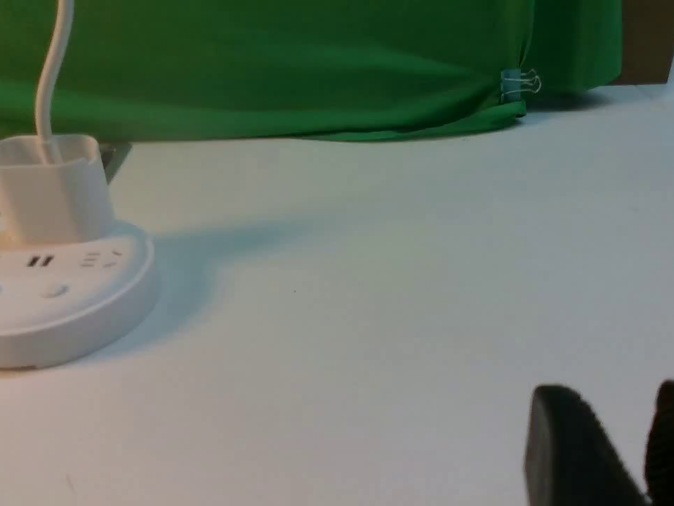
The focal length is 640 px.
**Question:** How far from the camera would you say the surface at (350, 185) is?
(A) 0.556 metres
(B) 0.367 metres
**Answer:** (A)

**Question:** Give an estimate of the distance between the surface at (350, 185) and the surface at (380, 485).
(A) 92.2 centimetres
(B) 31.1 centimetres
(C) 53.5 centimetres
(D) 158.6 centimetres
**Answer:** (B)

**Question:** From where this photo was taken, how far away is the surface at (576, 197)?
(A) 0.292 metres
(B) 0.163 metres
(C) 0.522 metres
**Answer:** (C)

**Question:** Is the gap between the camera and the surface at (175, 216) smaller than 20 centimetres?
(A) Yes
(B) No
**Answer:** (B)

